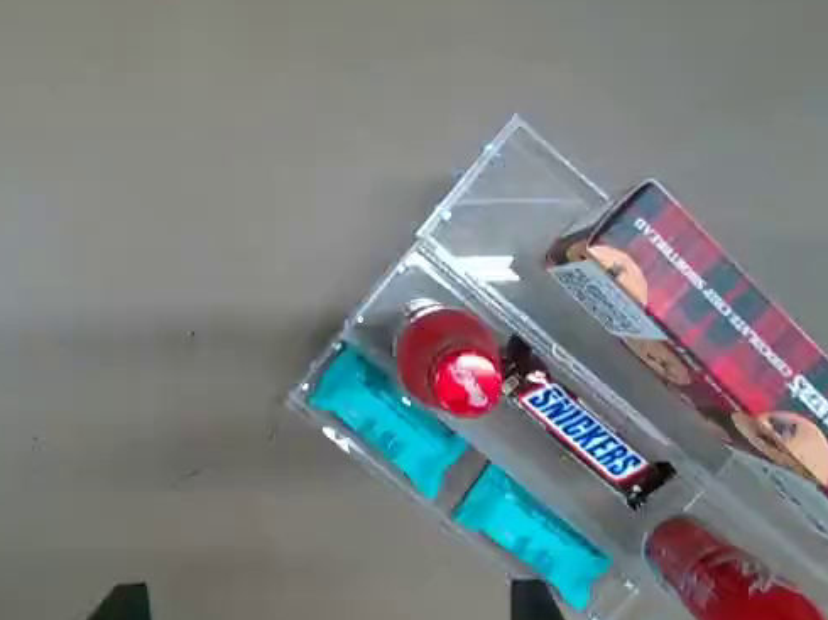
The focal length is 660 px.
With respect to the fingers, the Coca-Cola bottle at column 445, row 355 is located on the right.
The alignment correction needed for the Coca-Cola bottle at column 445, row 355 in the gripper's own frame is 0.037 meters to the right and 0.044 meters up.
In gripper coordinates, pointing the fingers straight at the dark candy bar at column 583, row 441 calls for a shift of 0.144 meters to the right and 0.029 meters down.
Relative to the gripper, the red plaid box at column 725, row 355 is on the right.
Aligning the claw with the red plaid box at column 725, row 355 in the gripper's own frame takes 0.158 meters to the right and 0.042 meters up.
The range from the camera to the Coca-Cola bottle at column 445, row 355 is 0.256 meters.
